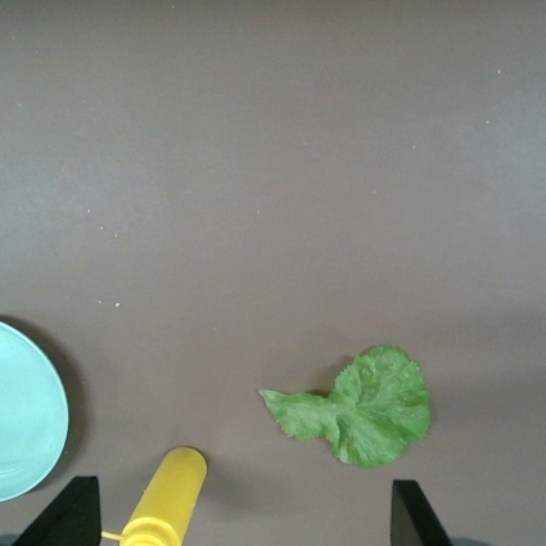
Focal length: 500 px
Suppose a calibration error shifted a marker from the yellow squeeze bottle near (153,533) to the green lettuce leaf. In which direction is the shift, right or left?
right
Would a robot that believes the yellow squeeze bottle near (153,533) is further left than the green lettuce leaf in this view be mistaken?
no
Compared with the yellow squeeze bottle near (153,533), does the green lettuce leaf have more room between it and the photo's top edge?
no
